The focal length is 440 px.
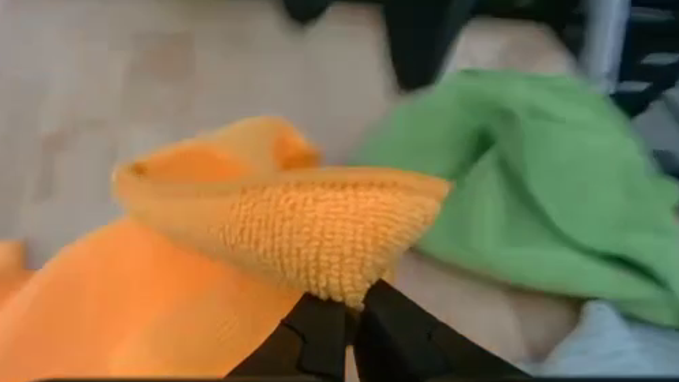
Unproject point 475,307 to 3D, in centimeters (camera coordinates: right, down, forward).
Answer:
(8.0, 7.0, 26.7)

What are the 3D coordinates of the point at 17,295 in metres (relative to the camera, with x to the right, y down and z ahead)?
(-0.145, 0.047, 0.185)

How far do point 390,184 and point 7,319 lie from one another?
181 millimetres

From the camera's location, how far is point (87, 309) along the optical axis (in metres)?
0.186

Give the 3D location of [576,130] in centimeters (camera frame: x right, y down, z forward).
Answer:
(16.8, -4.3, 32.8)

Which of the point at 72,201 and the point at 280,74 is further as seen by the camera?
the point at 280,74

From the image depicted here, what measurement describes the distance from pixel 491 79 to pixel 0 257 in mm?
339

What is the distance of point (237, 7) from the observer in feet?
1.274

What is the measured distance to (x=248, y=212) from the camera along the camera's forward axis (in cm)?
10.4

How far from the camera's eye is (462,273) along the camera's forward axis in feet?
0.917

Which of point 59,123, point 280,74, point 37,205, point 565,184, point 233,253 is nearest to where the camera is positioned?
point 233,253

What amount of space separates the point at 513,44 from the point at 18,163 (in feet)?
1.447

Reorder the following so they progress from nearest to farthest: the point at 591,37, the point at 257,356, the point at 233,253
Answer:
the point at 257,356
the point at 233,253
the point at 591,37

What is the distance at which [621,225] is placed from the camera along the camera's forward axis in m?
0.293

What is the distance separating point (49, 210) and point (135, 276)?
8.3 centimetres

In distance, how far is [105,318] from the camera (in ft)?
0.616

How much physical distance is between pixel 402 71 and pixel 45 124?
0.798ft

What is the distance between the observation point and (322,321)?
0.245ft

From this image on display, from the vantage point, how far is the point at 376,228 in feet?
0.316

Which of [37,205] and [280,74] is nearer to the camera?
[37,205]

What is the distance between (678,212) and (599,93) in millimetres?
138

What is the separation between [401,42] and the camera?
139mm
